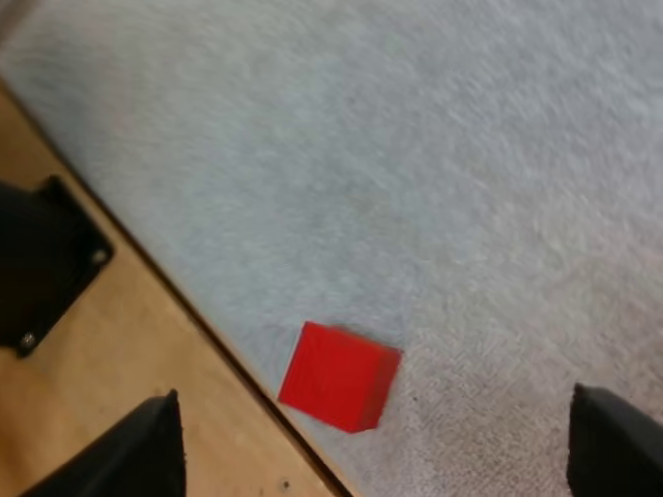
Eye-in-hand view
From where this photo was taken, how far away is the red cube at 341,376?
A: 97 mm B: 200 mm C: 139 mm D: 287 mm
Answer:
D
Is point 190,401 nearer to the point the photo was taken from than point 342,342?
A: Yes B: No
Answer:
B
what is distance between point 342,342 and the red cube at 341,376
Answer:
15 mm
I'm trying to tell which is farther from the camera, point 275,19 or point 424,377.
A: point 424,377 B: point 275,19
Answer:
B
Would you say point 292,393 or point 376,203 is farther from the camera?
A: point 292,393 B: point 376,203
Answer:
B
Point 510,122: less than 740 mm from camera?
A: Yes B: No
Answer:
A
